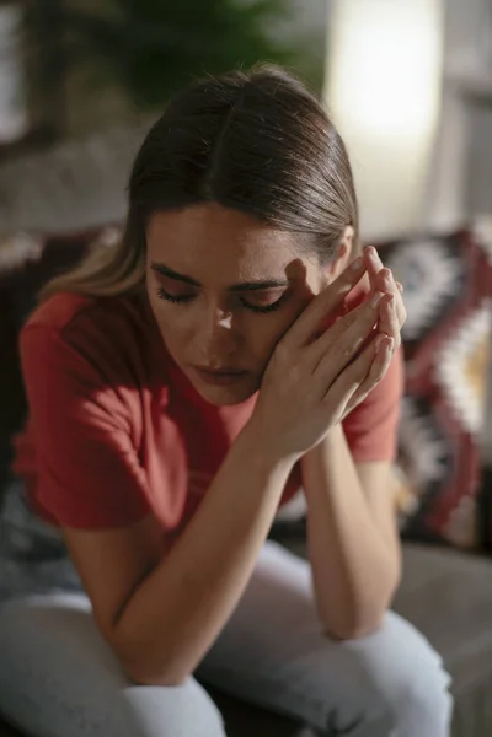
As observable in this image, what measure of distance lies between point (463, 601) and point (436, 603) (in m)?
0.04

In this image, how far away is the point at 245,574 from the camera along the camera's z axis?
858 mm

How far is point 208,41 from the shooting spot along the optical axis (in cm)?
225

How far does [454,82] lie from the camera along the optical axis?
204 cm

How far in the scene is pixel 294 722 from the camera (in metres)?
1.00

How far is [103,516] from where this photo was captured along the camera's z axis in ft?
2.85

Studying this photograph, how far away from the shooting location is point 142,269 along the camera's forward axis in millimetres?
884

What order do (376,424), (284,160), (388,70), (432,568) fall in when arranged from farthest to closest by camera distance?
(388,70)
(432,568)
(376,424)
(284,160)

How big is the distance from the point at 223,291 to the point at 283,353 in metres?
0.08

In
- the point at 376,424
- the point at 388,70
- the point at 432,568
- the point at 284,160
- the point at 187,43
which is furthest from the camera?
the point at 187,43

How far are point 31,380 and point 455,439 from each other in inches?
28.6

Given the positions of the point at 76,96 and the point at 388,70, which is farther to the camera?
the point at 76,96

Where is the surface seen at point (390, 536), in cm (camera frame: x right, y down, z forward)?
(15, 18, 103)

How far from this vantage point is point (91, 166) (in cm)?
155

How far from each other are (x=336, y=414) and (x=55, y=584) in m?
0.48

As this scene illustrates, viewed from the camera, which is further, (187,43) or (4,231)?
(187,43)

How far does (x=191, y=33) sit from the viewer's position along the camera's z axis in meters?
2.29

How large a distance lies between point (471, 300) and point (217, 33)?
1.12 meters

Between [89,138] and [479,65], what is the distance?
888 millimetres

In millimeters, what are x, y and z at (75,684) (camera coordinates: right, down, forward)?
(-158, 294, 905)

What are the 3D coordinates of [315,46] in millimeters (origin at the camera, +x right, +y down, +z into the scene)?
(156, -724, 2189)

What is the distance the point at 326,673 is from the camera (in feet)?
3.22

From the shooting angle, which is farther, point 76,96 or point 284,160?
point 76,96
